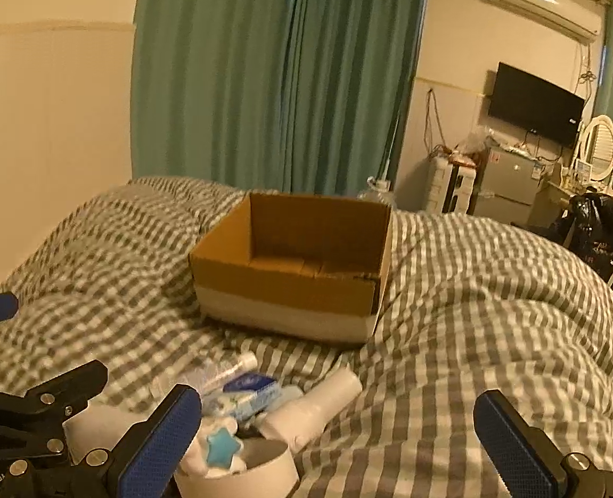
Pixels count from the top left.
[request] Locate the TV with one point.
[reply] [534, 102]
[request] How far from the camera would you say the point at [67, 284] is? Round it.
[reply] 31 cm
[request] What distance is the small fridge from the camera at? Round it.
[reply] 176 cm
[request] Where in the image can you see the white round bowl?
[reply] [244, 480]
